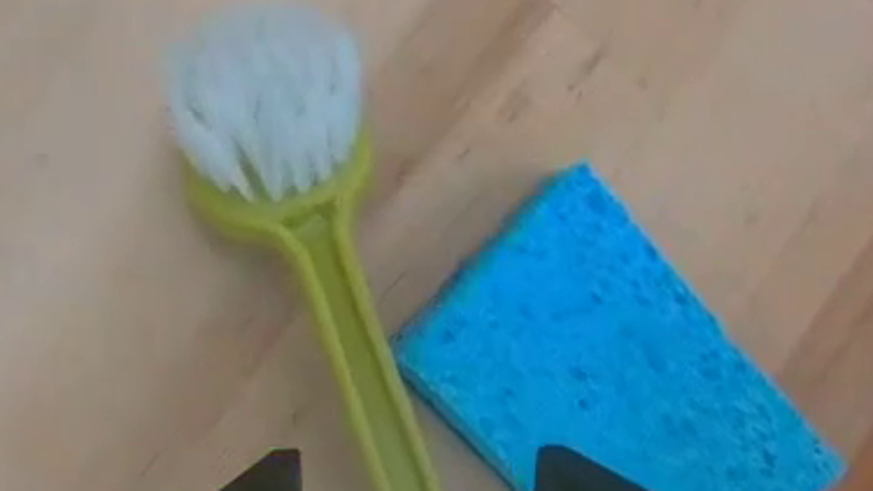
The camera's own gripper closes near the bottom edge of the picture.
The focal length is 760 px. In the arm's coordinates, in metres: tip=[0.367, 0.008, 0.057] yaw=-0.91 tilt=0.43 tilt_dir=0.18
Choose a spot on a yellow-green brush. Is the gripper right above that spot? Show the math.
Yellow-green brush: at (324, 322)
Spot straight below the gripper: (354, 443)
Offset right in the picture ≈ -0.007 m
Offset up in the picture ≈ 0.025 m
Picture right, in the arm's axes = (cos(yaw), sin(yaw)) = (cos(-0.91), sin(-0.91)) = (0.614, -0.790)
Picture up, in the arm's axes = (-sin(yaw), cos(yaw)) = (0.790, 0.614)
Move = offset right × picture right + offset up × picture up = -0.007 × (0.614, -0.790) + 0.025 × (0.790, 0.614) = (0.015, 0.021) m
Target = tip + move = (0.367, 0.008) + (0.015, 0.021) = (0.382, 0.029) m
Length of the move = √(0.015² + 0.021²) = 0.026 m
Lined up (within 0.02 m)? 0.026 ≥ 0.02, so no
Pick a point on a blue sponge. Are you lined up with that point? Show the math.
Blue sponge: at (615, 424)
Spot straight below the gripper: (354, 443)
Offset right in the picture ≈ 0.063 m
Offset up in the picture ≈ 0.003 m
Picture right, in the arm's axes = (cos(yaw), sin(yaw)) = (cos(-0.91), sin(-0.91)) = (0.614, -0.790)
Picture up, in the arm's axes = (-sin(yaw), cos(yaw)) = (0.790, 0.614)
Move = offset right × picture right + offset up × picture up = 0.063 × (0.614, -0.790) + 0.003 × (0.790, 0.614) = (0.041, -0.048) m
Target = tip + move = (0.367, 0.008) + (0.041, -0.048) = (0.408, -0.040) m
Length of the move = √(0.041² + (-0.048)²) = 0.063 m
Lined up (within 0.02 m)? 0.063 ≥ 0.02, so no
